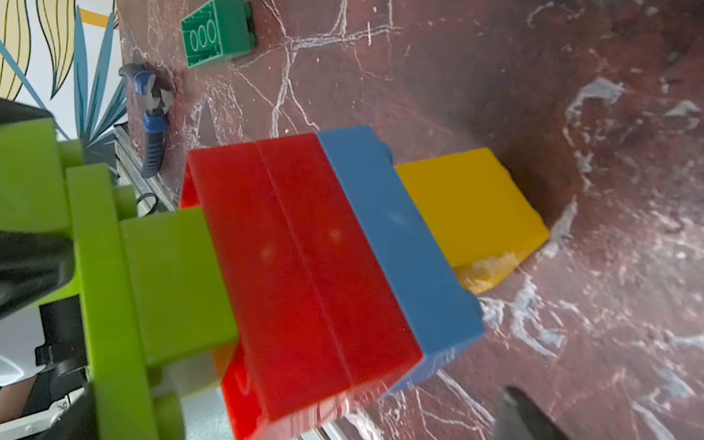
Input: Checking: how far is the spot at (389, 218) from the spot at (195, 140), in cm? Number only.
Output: 31.5
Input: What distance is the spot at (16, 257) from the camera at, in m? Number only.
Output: 0.094
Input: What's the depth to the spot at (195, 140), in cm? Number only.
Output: 40.6
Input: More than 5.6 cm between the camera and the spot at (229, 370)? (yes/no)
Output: Yes
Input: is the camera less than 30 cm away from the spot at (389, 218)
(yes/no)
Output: Yes
